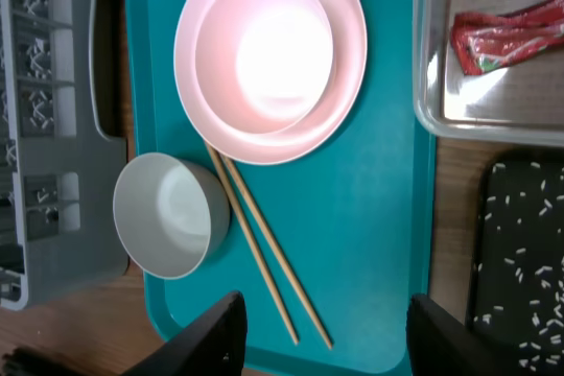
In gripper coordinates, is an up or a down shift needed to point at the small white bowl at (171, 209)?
down
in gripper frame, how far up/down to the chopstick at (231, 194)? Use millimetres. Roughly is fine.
down: 76
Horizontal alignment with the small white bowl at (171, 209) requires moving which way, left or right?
left
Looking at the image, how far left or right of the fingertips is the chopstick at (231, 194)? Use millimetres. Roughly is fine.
left: 94
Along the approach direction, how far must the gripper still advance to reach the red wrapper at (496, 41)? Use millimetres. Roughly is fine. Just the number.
185
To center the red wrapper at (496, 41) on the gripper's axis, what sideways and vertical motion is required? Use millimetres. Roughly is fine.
right: 119 / up: 66
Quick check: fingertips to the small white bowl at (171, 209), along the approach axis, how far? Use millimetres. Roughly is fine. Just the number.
251
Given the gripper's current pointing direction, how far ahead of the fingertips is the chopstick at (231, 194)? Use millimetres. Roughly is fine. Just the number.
229
